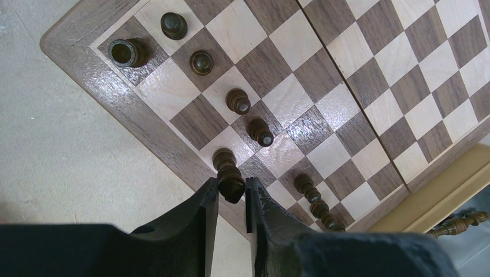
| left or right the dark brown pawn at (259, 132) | right |
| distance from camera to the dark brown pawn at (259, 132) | 16.6 centimeters |
